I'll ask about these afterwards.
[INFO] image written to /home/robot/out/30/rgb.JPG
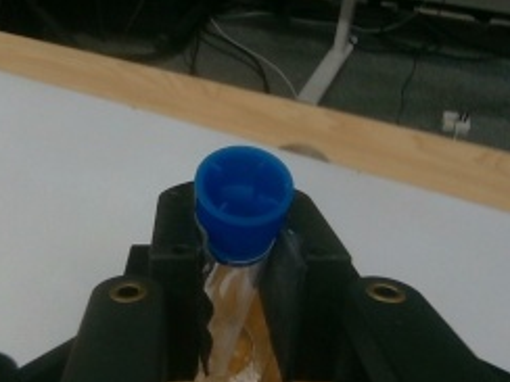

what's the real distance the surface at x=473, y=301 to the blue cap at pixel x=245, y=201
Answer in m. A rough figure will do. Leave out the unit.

0.24

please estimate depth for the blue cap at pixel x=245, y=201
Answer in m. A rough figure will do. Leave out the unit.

0.09

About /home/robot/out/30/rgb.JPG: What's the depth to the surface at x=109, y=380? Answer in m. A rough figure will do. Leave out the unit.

0.05

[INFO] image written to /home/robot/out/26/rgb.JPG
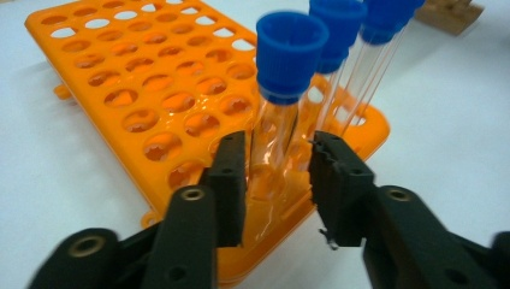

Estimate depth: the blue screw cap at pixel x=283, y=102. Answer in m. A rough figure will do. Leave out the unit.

0.07

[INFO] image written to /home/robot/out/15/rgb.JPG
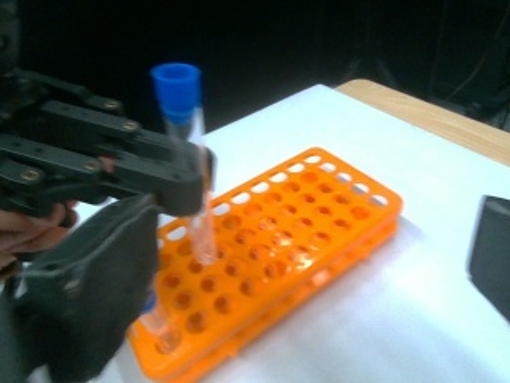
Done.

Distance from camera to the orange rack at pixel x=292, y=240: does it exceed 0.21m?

yes

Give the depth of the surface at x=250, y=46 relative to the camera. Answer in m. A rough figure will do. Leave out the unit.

1.20

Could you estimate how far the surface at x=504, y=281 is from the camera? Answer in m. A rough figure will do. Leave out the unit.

0.07

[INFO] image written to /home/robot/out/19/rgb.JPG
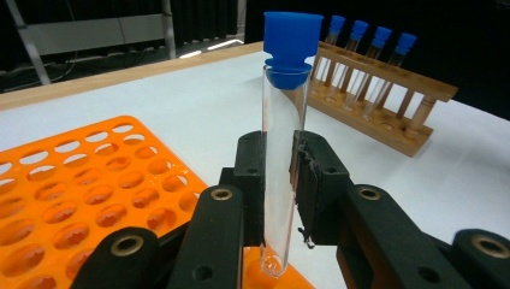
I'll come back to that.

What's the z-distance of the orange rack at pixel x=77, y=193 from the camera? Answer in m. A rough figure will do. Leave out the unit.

0.17

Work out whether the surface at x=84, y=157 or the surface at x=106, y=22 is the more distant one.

surface at x=106, y=22

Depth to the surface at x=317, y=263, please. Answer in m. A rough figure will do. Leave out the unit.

0.20

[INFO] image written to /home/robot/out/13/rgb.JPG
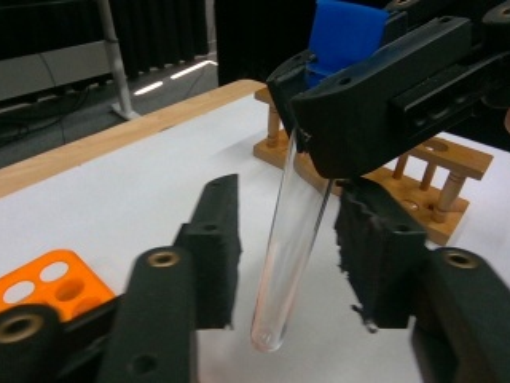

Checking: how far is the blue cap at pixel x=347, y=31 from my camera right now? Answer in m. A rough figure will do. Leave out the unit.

0.08

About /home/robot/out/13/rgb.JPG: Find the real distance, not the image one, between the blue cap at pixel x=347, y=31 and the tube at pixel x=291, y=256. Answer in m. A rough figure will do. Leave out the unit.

0.06

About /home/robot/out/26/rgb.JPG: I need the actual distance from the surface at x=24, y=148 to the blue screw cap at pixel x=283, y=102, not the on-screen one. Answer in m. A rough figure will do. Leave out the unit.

0.20

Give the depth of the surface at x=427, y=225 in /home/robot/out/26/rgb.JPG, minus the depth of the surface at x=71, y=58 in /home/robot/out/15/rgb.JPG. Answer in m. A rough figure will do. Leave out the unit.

-0.81

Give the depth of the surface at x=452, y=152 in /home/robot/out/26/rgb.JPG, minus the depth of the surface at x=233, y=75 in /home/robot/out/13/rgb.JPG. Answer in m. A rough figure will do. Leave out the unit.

-1.44

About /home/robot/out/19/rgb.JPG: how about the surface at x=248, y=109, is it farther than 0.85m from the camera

no

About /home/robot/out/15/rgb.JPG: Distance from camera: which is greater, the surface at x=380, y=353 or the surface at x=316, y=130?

surface at x=316, y=130

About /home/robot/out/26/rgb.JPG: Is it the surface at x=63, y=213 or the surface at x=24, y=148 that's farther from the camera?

surface at x=24, y=148

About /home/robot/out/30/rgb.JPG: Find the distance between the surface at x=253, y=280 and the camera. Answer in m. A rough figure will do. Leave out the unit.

0.09

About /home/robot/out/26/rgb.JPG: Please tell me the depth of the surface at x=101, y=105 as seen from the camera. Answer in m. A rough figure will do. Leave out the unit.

0.14

